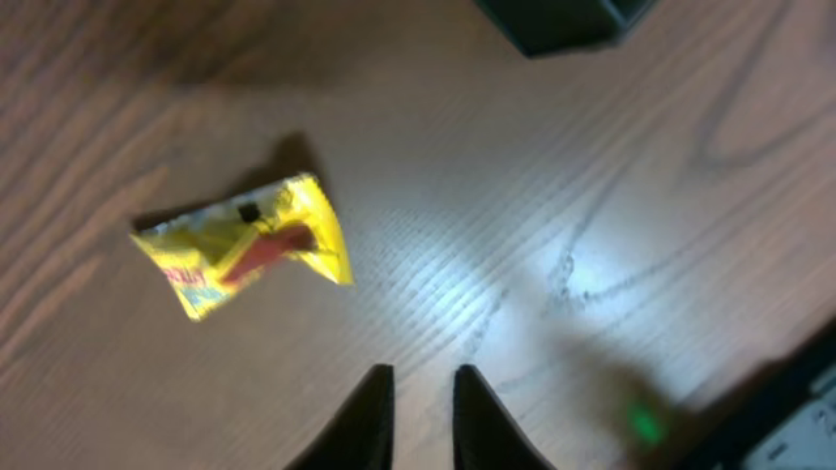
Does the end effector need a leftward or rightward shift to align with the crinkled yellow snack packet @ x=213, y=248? left
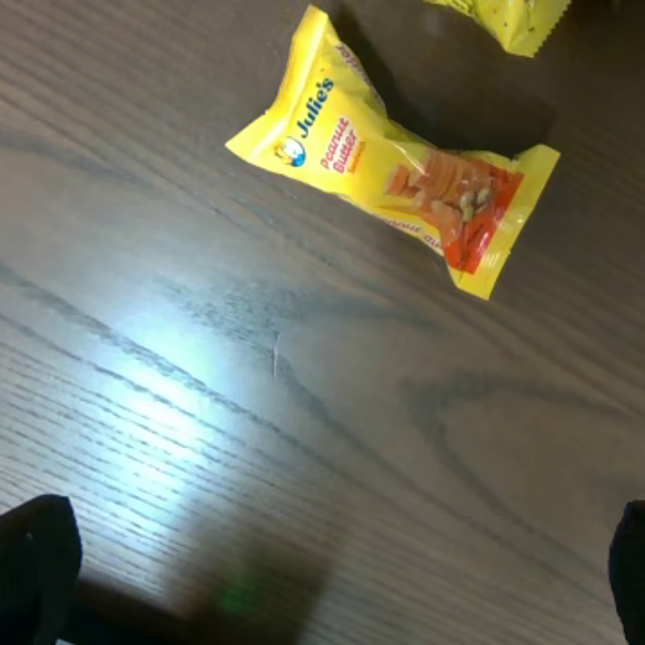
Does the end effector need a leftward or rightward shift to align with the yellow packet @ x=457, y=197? right
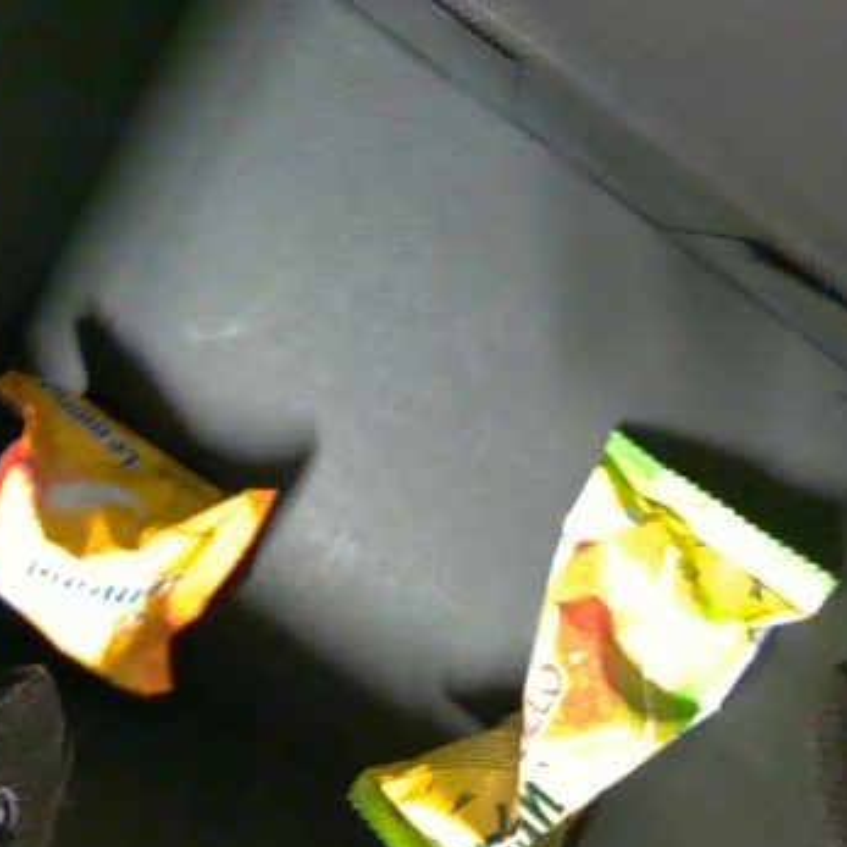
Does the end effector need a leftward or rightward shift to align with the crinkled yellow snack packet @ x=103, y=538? left
